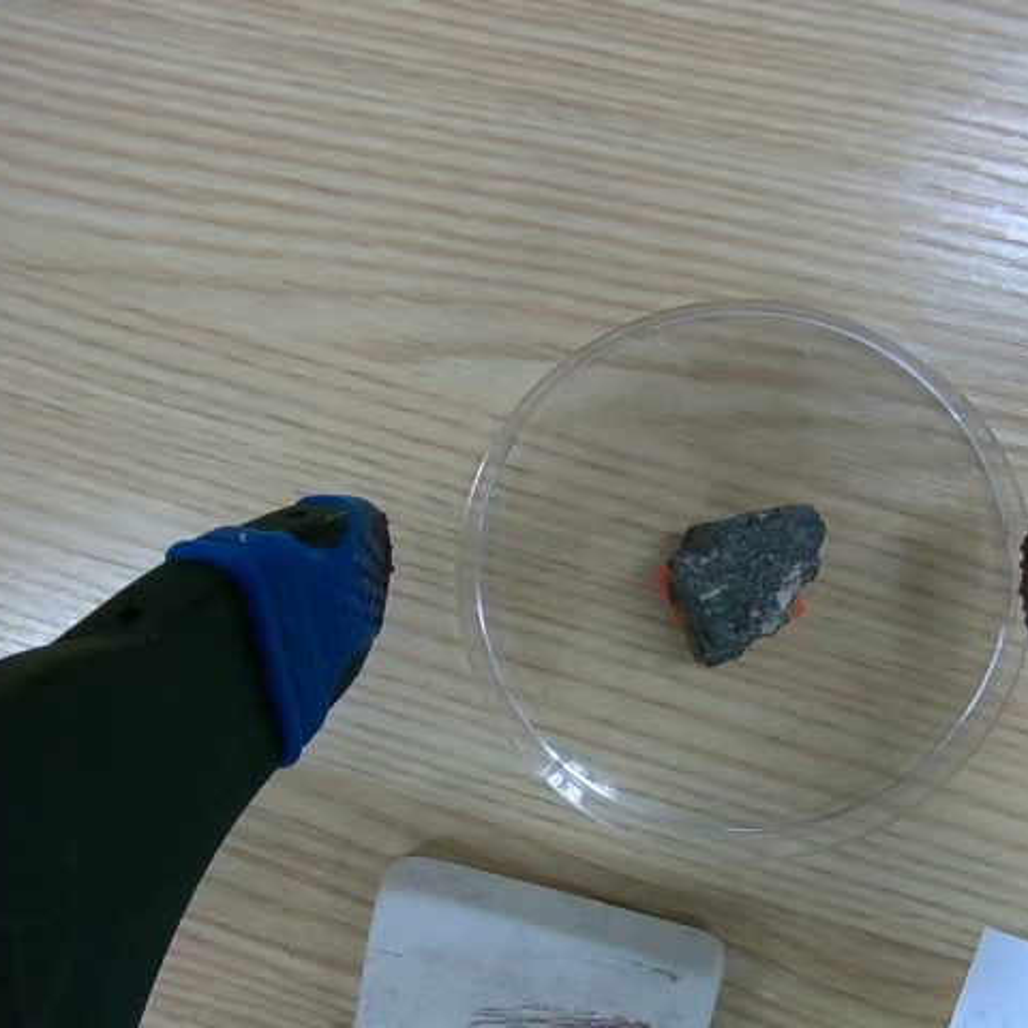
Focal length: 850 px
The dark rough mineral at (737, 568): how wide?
25 mm
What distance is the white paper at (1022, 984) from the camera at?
151 mm
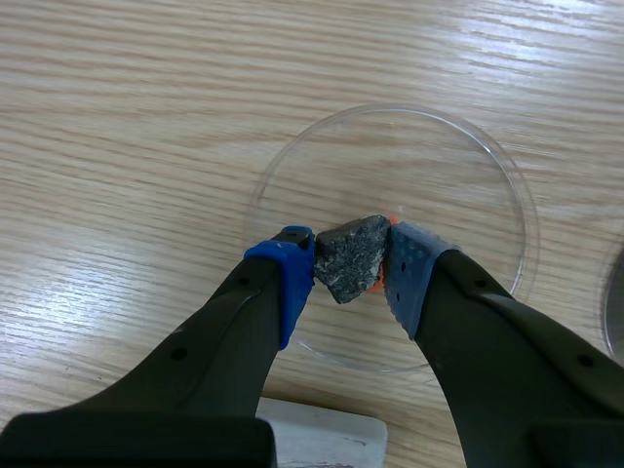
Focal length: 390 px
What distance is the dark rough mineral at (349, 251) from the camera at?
131 mm
